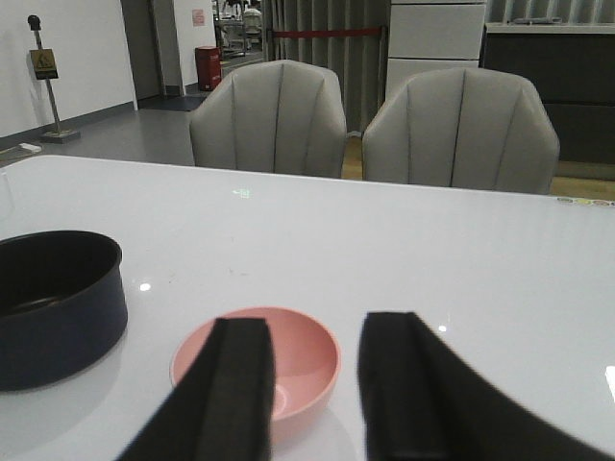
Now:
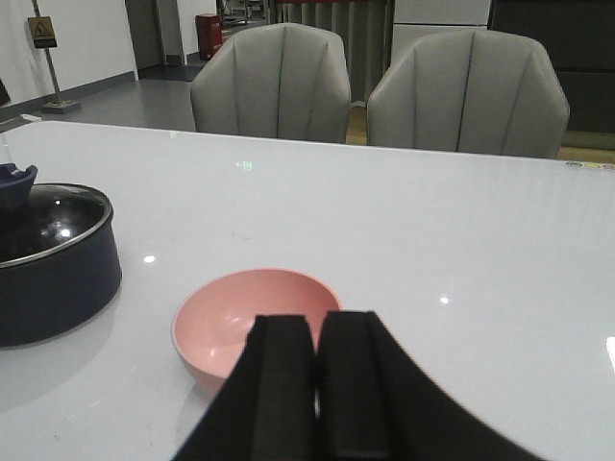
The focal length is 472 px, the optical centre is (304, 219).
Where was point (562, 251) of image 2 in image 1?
[554, 288]
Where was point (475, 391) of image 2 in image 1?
hidden
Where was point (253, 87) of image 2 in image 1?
[251, 121]
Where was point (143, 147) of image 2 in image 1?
[143, 181]
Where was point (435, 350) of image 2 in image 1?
hidden
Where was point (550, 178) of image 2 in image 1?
[541, 214]
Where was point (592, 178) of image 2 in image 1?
[582, 214]
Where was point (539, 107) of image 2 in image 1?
[530, 142]
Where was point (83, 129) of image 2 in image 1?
[84, 163]
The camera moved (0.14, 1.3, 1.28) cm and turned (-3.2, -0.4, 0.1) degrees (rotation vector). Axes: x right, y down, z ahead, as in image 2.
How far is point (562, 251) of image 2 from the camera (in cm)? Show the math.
In image 1: (554, 288)
Lens distortion: small
Without the rotation = (554, 288) rotated by (3.2, 0.4, -0.1) degrees = (557, 261)
Disparity in y = 261 - 251 = 10 px
Pixels from centre = 261 - 219 = 42 px
Depth = (focal length * move down - pixels from centre * move ahead) / disparity = (472 * 1.3 - 42 * 1.28) / 10 = (613.6 - 53.76) / 10 = 559.84 / 10 = 56.0 cm
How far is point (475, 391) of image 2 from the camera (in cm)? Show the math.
In image 1: hidden, so can't triangulate
Depth: about 37.7 cm
